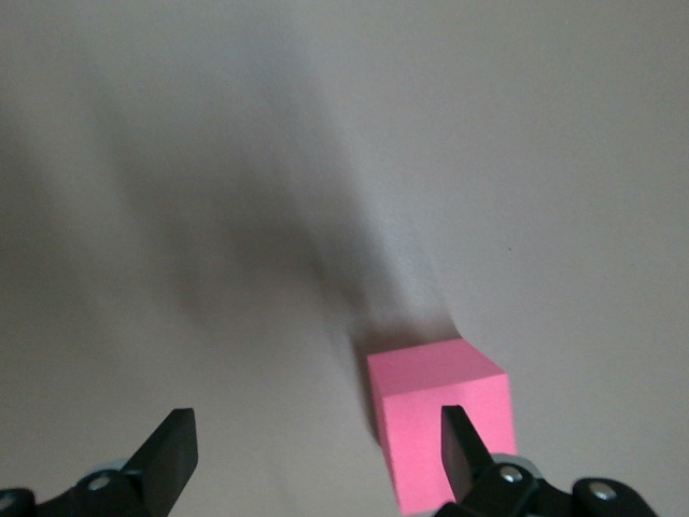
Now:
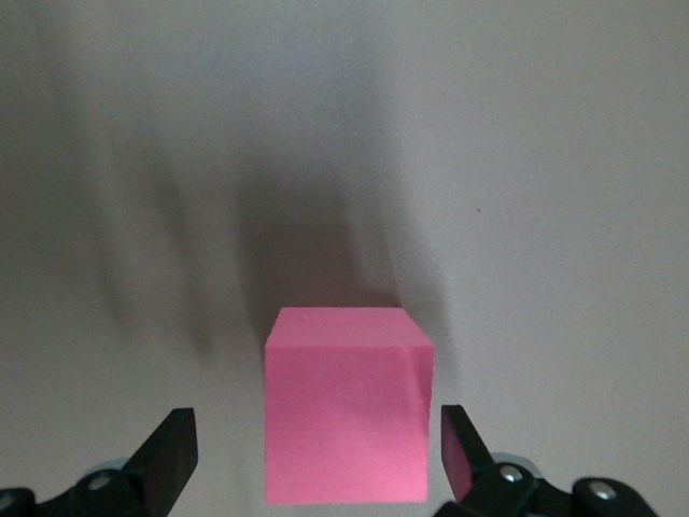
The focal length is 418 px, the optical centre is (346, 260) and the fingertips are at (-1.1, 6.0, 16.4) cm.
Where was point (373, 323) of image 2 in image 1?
[448, 359]
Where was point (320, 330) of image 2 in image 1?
[412, 374]
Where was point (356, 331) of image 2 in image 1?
[441, 370]
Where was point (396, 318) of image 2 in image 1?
[464, 350]
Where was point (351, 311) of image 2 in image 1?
[424, 350]
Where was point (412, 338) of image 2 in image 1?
[486, 368]
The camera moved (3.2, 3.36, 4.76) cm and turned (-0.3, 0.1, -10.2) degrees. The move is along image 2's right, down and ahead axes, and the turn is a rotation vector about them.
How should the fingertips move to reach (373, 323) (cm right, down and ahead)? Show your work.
Same point in image 1: (448, 359)
Lens distortion: small
Without the rotation = (448, 359) rotated by (0.3, -0.1, 10.2) degrees = (428, 373)
Disparity in x = 428 - 373 = 55 px
Pixels from centre = 428 - 346 = 82 px
Depth = (focal length × move right - pixels from centre × move ahead) / disparity = (418 × 3.2 - 82 × 4.76) / 55 = (1337.6 - 390.32) / 55 = 947.28 / 55 = 17.2 cm
Right of the camera = (x - centre x) × depth / focal length = (373 - 346) × 17.2 / 418 = 1.1 cm
Down from the camera = (y - centre y) × depth / focal length = (323 - 260) × 17.2 / 418 = 2.6 cm
From the fingertips = (right, down, depth) - fingertips = (1.1, 2.6, 17.2) - (-1.1, 6.0, 16.4) = (2.2, -3.4, 0.8) cm
Between the fingers? no
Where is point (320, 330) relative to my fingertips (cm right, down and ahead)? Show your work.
Same point in image 1: (412, 374)
Lens distortion: small
Without the rotation = (412, 374) rotated by (0.3, -0.1, 10.2) degrees = (390, 381)
Disparity in x = 390 - 320 = 70 px
Pixels from centre = 390 - 346 = 44 px
Depth = (focal length × move right - pixels from centre × move ahead) / disparity = (418 × 3.2 - 44 × 4.76) / 70 = (1337.6 - 209.44) / 70 = 1128.16 / 70 = 16.1 cm
Right of the camera = (x - centre x) × depth / focal length = (320 - 346) × 16.1 / 418 = -1.0 cm
Down from the camera = (y - centre y) × depth / focal length = (330 - 260) × 16.1 / 418 = 2.7 cm
From the fingertips = (right, down, depth) - fingertips = (-1.0, 2.7, 16.1) - (-1.1, 6.0, 16.4) = (0.1, -3.3, -0.3) cm
Between the fingers? no
